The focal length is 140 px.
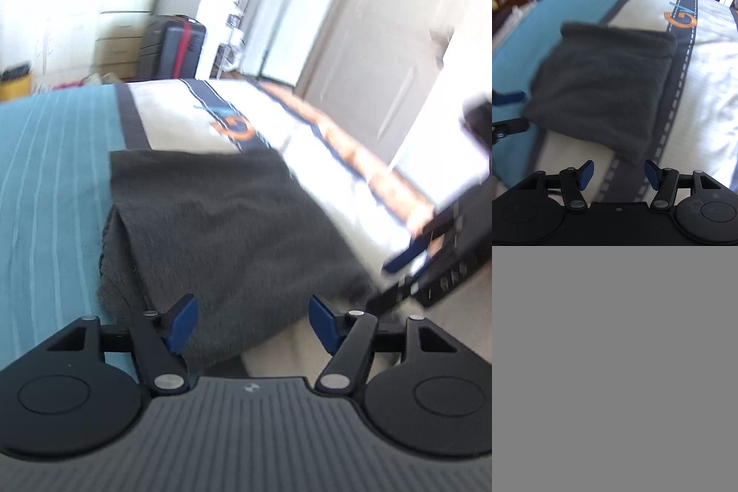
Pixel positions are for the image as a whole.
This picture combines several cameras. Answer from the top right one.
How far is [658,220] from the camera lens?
0.04m

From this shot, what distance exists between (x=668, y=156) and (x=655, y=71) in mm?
120

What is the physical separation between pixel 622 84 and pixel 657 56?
76 mm

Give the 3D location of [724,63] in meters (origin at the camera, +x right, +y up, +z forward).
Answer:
(0.208, 0.121, 0.194)

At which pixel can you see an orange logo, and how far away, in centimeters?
[681, 20], 23.6 centimeters

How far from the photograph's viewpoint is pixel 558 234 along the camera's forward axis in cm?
3.4

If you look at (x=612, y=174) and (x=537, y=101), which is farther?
(x=537, y=101)

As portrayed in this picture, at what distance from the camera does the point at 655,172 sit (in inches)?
3.82

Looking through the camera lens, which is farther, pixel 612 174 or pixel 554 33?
pixel 554 33

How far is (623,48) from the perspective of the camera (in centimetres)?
20.5

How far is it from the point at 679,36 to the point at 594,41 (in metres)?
0.16

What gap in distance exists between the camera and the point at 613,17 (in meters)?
0.26

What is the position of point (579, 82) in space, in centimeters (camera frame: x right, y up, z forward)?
(-5.2, 5.9, 19.7)

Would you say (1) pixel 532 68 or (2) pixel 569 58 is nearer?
(2) pixel 569 58

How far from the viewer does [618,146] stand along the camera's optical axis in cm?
17.1

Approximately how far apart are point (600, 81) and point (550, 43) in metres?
0.21

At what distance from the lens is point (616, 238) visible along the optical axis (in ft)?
0.12

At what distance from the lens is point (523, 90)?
253mm
